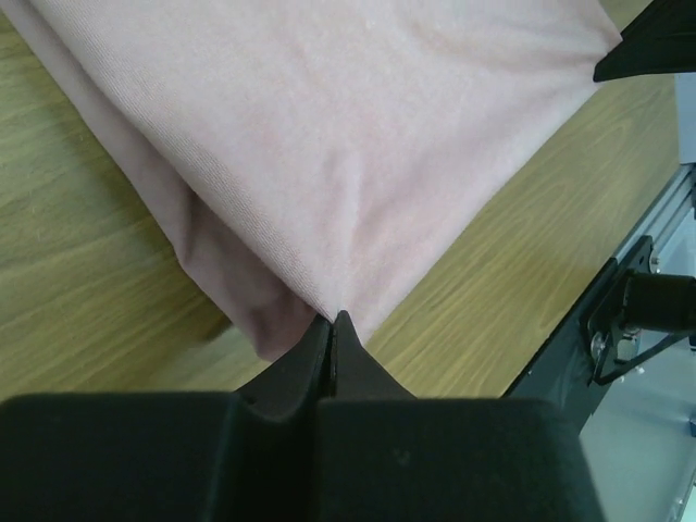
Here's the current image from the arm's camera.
Query: What direction, left or right, puts the gripper in line with the pink fabric at [310, 147]?
Result: Left
Query: What advance is still needed to bring the fingertips level with the pink fabric at [310, 147]? In millimetres, please.
Result: Around 79 millimeters
